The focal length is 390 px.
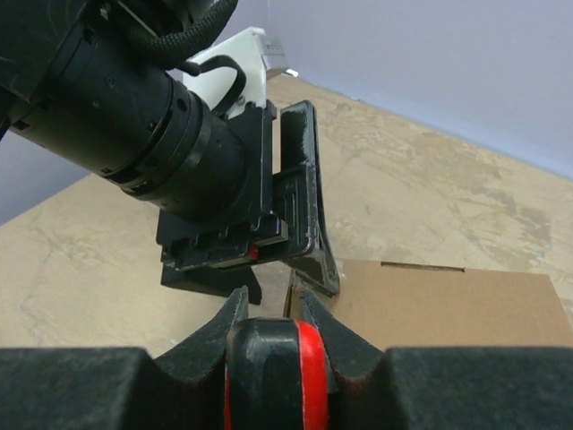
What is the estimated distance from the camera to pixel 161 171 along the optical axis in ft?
0.55

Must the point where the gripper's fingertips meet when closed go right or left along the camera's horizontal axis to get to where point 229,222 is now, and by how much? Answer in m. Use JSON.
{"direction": "left", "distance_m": 0.025}

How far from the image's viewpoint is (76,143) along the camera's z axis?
0.14m

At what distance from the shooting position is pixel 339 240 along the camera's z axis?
0.38 meters

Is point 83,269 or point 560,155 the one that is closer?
point 83,269

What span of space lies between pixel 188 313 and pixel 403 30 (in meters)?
0.44

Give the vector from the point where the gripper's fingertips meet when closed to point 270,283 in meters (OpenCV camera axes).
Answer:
(-0.010, 0.032, 0.194)

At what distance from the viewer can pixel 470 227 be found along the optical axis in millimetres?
395

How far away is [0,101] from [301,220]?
131 millimetres

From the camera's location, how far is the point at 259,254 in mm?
202

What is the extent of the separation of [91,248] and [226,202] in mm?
231

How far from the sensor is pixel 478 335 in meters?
0.25

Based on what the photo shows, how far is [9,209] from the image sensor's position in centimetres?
40.1

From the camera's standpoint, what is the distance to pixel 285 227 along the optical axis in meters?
0.19

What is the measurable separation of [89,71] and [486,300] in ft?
0.87

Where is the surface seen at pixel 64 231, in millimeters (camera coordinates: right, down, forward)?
(-221, 17, 382)

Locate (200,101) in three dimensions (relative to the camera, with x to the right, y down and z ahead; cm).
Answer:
(-4.0, -5.3, 18.3)

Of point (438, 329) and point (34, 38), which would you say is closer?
point (34, 38)

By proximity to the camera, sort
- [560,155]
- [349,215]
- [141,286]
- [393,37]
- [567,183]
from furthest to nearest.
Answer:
[393,37] > [560,155] > [567,183] > [349,215] > [141,286]

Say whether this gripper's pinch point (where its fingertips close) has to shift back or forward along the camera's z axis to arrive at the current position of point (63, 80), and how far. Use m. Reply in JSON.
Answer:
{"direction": "back", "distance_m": 0.021}

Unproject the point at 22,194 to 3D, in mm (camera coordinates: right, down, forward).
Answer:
(-282, -21, 408)

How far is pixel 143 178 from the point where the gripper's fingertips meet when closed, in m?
0.08

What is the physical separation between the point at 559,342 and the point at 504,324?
0.03 meters

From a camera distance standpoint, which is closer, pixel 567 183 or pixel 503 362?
pixel 503 362

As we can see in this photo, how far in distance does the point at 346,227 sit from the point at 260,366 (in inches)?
12.76

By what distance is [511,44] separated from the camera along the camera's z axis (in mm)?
445

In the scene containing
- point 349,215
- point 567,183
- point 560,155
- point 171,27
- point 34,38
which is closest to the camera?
point 34,38
